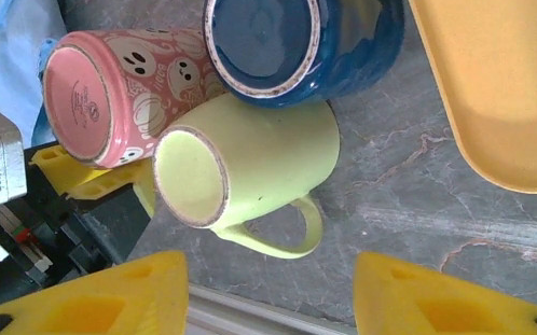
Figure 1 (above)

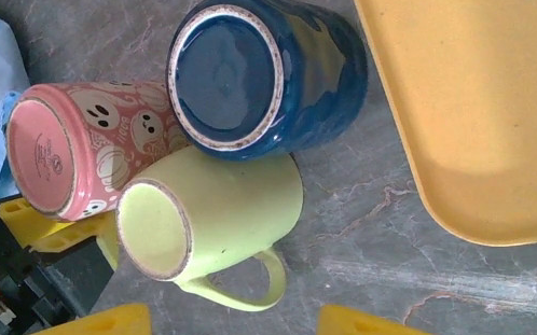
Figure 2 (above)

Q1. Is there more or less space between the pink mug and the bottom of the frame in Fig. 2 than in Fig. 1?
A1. less

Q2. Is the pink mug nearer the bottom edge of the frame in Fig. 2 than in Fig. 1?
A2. yes

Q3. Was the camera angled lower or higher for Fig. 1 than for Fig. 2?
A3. lower

